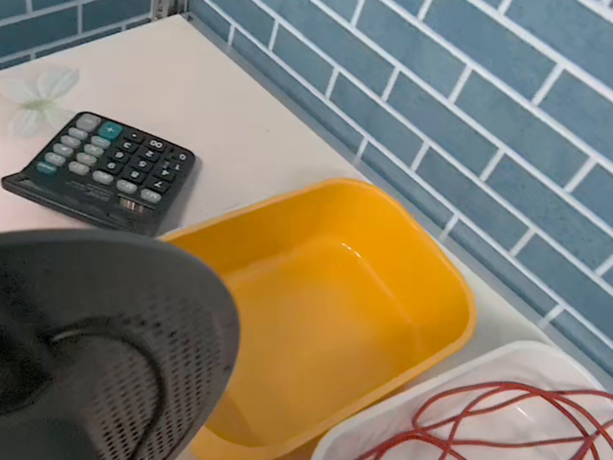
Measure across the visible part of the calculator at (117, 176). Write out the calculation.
Actual size ≈ 12.2 cm
Endpoints: (43, 148), (177, 200)
Apparent size = √((177 - 43)² + (200 - 148)²) = 144 px
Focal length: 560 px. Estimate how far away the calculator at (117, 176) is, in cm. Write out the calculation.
Distance = focal length × actual size / apparent size = 560 × 12.2 / 144 = 47.4 cm
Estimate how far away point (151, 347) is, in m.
0.16
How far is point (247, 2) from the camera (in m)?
0.65
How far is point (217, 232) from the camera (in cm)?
42.2
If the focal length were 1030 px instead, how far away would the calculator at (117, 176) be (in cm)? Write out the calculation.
Distance = focal length × actual size / apparent size = 1030 × 12.2 / 144 = 87.3 cm
